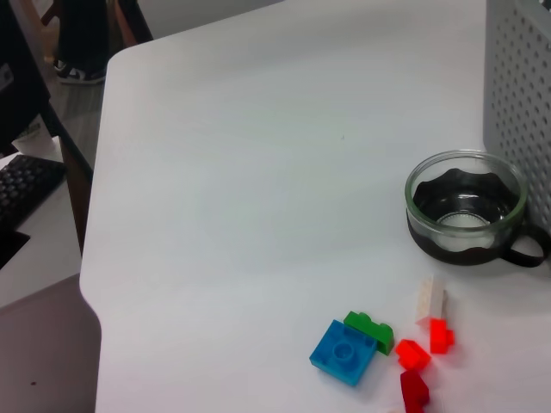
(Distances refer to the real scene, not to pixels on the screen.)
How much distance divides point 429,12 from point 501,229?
355 mm

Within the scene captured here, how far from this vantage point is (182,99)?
1.943 feet

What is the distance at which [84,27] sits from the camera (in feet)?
7.676

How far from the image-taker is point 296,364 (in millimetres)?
343

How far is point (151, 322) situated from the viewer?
39.4 centimetres

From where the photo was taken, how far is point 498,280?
1.145 feet

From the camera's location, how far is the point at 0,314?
2.327ft

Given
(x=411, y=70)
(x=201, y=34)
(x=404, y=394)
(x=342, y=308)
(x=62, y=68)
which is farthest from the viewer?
(x=62, y=68)

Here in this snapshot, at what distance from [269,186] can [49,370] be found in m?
0.527

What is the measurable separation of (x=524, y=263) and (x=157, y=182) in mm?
326

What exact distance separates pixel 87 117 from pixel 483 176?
1978 mm

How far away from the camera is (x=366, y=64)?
21.76 inches

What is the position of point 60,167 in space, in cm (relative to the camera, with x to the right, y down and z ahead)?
(-37.1, -7.1, 88.6)

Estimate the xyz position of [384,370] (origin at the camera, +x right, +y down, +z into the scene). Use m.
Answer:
(0.064, 0.100, 0.326)

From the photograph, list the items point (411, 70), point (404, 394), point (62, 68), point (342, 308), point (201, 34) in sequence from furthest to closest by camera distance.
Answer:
point (62, 68), point (201, 34), point (411, 70), point (342, 308), point (404, 394)

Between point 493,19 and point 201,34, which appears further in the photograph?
point 201,34

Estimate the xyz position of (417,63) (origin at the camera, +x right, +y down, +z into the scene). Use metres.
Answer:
(0.139, -0.149, 0.534)

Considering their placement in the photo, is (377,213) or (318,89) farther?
(318,89)

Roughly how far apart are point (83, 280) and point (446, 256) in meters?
0.292

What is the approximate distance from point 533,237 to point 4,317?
0.669 meters

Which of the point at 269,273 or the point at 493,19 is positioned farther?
the point at 269,273

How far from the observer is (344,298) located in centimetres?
36.8

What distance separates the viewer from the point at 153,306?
404 mm
